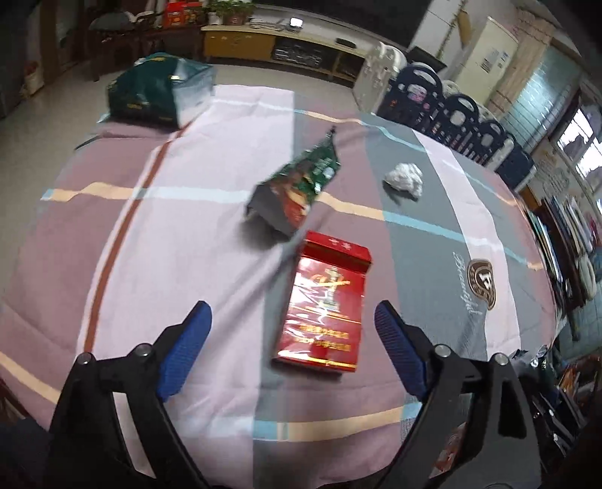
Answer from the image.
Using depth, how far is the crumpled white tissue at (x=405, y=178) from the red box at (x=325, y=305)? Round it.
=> From the crumpled white tissue at (x=405, y=178) to the red box at (x=325, y=305) it is 20 cm.
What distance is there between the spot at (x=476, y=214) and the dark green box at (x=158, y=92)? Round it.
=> The segment joining the spot at (x=476, y=214) and the dark green box at (x=158, y=92) has a length of 54 cm.
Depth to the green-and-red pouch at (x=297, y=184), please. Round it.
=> In camera coordinates, the green-and-red pouch at (x=297, y=184) has a depth of 18 cm.
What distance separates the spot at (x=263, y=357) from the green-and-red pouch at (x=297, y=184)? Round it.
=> The green-and-red pouch at (x=297, y=184) lies at a distance from the spot at (x=263, y=357) of about 13 cm.
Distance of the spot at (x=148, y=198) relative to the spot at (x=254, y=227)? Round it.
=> The Euclidean distance from the spot at (x=254, y=227) to the spot at (x=148, y=198) measures 11 cm.
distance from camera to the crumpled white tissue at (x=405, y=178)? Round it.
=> Relative to the camera, the crumpled white tissue at (x=405, y=178) sits at a depth of 26 cm.
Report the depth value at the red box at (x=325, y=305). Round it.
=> From where the picture was taken, the red box at (x=325, y=305) is about 15 cm away.
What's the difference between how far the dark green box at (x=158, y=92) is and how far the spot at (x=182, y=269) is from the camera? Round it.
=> The additional distance from the camera to the dark green box at (x=158, y=92), beyond the spot at (x=182, y=269), is 5 cm.
